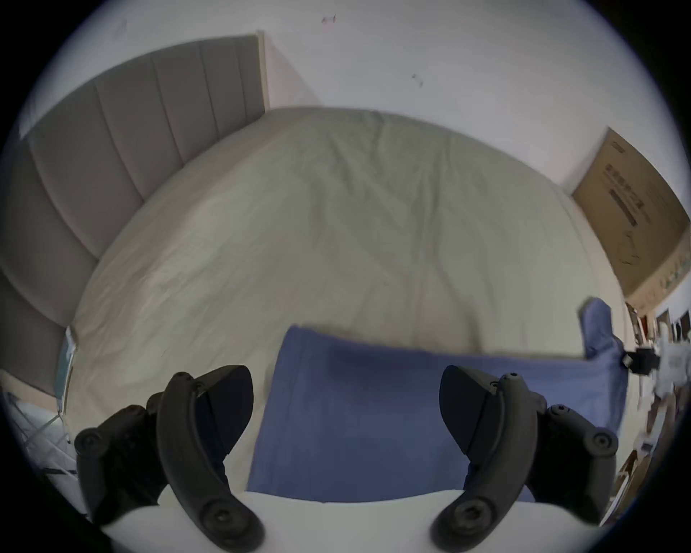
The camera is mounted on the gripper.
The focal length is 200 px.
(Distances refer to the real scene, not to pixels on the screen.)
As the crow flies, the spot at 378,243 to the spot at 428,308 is 0.09 m.
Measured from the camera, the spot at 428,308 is 0.19 m away.
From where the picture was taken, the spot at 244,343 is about 0.16 m away.
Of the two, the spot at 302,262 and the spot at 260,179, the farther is the spot at 260,179.
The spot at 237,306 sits 0.18 m from the camera.
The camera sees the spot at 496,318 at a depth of 0.19 m.
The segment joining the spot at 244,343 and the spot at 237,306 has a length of 0.04 m.
